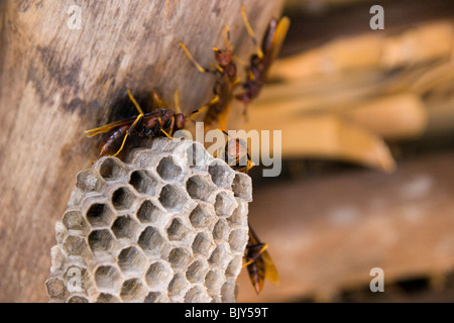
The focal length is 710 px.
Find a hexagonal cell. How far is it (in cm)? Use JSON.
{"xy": [144, 182], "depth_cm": 14.2}
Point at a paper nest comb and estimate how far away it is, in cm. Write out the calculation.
Location: (152, 229)
Endpoints: (51, 261), (251, 193)
Apparent span = sqrt((251 - 51)^2 + (261 - 193)^2) = 211 px
Physical span: about 4.2 cm
Depth = focal length * physical span / apparent span = 710 * 4.2 / 211 = 14.1 cm
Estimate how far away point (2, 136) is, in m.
0.157
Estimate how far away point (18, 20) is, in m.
0.139
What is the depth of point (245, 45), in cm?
16.6
